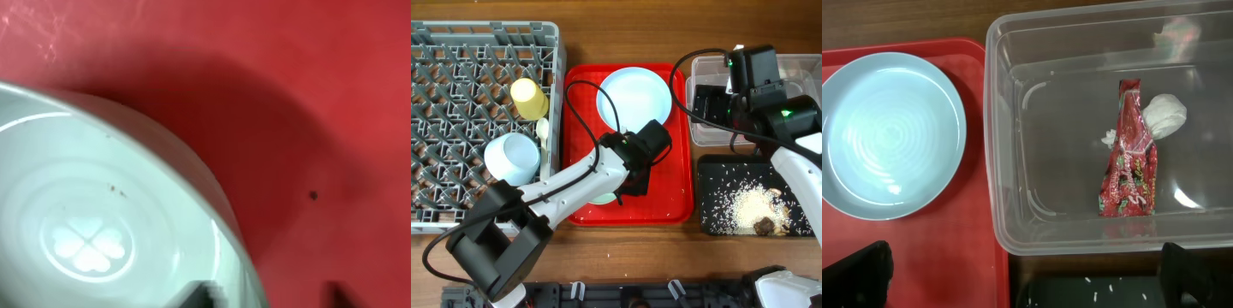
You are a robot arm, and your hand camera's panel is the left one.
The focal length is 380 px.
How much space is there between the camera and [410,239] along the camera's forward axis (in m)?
0.116

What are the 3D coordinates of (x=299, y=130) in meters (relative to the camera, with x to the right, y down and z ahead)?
(0.028, -0.007, 0.112)

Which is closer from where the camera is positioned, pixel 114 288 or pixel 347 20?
pixel 347 20

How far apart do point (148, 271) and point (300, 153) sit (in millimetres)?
65

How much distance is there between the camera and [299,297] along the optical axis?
0.424 ft

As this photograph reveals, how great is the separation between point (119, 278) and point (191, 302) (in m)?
0.063

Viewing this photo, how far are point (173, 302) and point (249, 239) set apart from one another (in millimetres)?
36

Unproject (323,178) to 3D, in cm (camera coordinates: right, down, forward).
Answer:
(3.7, 0.8, 11.5)

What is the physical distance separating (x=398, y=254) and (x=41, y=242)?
0.120m

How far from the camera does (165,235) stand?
0.414ft

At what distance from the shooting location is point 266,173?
0.117 meters

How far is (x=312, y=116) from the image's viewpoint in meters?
0.110

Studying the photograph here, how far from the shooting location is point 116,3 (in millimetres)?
108

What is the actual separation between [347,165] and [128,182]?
0.068 meters

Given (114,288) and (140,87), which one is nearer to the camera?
(140,87)

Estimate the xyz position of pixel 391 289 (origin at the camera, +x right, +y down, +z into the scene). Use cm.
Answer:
(6.5, 4.8, 12.3)

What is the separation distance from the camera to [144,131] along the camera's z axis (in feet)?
0.365

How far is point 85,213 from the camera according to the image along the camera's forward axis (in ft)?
0.420

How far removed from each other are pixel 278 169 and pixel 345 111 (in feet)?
0.088

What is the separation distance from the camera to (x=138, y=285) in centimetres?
13.6
